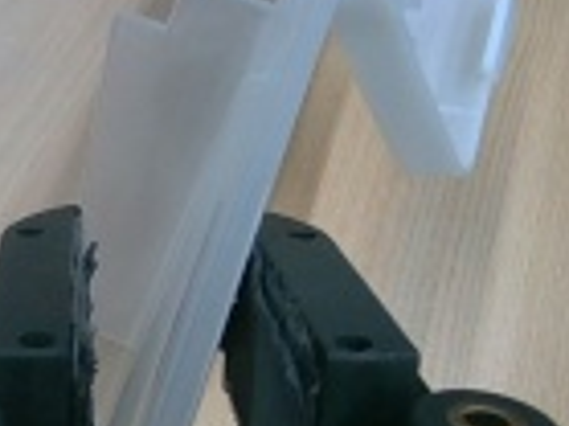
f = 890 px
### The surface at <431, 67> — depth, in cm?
15

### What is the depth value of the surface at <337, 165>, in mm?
225

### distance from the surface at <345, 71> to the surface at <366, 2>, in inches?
4

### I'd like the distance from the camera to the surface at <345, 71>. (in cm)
24

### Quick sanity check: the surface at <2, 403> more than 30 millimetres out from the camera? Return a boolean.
True

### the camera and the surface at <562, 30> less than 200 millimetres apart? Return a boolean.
False

